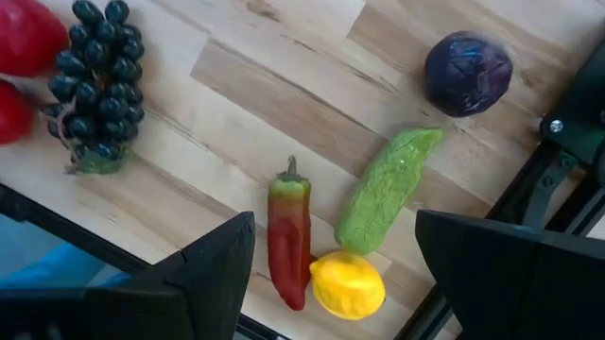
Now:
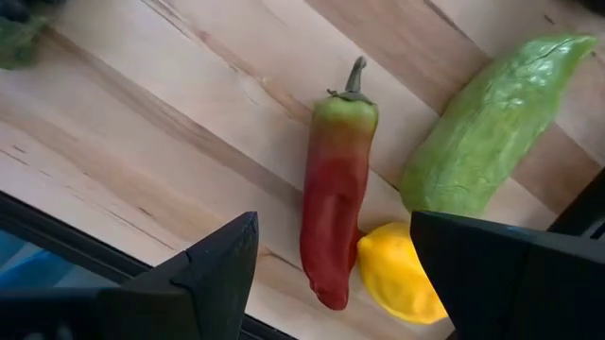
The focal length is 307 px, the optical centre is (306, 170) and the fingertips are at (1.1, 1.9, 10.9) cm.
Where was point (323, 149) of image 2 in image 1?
[275, 210]
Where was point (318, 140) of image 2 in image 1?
[271, 204]
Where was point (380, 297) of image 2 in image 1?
[322, 301]
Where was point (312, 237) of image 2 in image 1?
[275, 263]
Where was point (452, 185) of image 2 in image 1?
[353, 228]
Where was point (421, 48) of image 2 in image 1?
[341, 139]
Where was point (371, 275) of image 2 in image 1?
[315, 287]
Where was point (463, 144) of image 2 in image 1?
[358, 202]
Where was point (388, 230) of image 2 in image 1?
[326, 258]
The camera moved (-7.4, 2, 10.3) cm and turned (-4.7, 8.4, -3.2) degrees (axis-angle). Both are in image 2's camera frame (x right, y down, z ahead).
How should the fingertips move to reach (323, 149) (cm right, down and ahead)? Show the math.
Same point in image 1: (275, 210)
Lens distortion: small
Without the rotation = (275, 210) rotated by (4.7, -8.4, 3.2) degrees = (227, 182)
Disparity in x = 227 - 323 = -96 px
Pixels from centre = 227 - 306 = -79 px
Depth = (focal length · move right - pixels from centre · move ahead) / disparity = (307 · (-7.4) - (-79) · 10.3) / (-96) = (-2271.8 - (-813.7)) / (-96) = -1458.1 / (-96) = 15.2 cm
Right of the camera = (x - centre x) · depth / focal length = (323 - 306) · 15.2 / 307 = 0.8 cm
Down from the camera = (y - centre y) · depth / focal length = (149 - 170) · 15.2 / 307 = -1.0 cm
Offset = (right, down, depth) - fingertips = (0.8, -1.0, 15.2) - (1.1, 1.9, 10.9) = (-0.3, -2.9, 4.3) cm
Between the fingers? no
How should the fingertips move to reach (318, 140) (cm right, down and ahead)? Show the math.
Same point in image 1: (271, 204)
Lens distortion: small
Without the rotation = (271, 204) rotated by (4.7, -8.4, 3.2) degrees = (223, 176)
Disparity in x = 223 - 318 = -95 px
Pixels from centre = 223 - 306 = -83 px
Depth = (focal length · move right - pixels from centre · move ahead) / disparity = (307 · (-7.4) - (-83) · 10.3) / (-95) = (-2271.8 - (-854.9)) / (-95) = -1416.9 / (-95) = 14.9 cm
Right of the camera = (x - centre x) · depth / focal length = (318 - 306) · 14.9 / 307 = 0.6 cm
Down from the camera = (y - centre y) · depth / focal length = (140 - 170) · 14.9 / 307 = -1.5 cm
Offset = (right, down, depth) - fingertips = (0.6, -1.5, 14.9) - (1.1, 1.9, 10.9) = (-0.5, -3.4, 4.0) cm
Between the fingers? no
